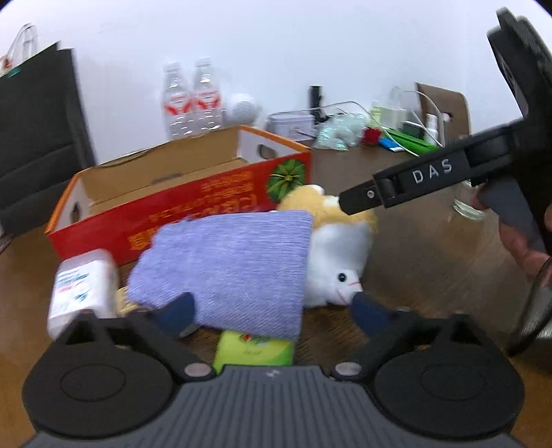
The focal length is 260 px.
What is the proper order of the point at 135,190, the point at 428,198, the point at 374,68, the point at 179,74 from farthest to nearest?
1. the point at 374,68
2. the point at 179,74
3. the point at 135,190
4. the point at 428,198

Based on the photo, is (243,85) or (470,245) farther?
(243,85)

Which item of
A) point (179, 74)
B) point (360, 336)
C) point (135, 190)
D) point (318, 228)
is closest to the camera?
point (360, 336)

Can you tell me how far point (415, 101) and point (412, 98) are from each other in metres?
0.015

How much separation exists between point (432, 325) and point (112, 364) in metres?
0.106

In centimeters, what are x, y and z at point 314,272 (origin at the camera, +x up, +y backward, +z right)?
(-3.4, -21.6, 3.4)

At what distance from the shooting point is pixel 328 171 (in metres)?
0.457

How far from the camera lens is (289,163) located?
292mm

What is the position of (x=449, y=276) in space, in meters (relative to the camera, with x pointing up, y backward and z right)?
(-0.047, -0.229, 0.188)

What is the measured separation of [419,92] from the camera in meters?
0.614

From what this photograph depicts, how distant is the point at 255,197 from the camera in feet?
0.959

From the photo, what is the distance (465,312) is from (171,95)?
0.572 m

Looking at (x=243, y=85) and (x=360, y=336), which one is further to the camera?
(x=243, y=85)

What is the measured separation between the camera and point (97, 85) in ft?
1.215

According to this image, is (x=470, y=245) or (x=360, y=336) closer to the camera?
(x=360, y=336)

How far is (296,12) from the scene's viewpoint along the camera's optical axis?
0.464 metres

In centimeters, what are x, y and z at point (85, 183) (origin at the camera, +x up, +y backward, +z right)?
(8.4, -35.0, -32.4)

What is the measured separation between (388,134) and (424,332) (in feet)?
2.018

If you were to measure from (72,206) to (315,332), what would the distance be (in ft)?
1.273

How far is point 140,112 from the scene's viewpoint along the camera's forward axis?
0.449 metres

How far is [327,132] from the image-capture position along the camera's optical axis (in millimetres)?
533

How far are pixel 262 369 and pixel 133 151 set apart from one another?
0.562 metres

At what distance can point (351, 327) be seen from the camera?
0.644 feet
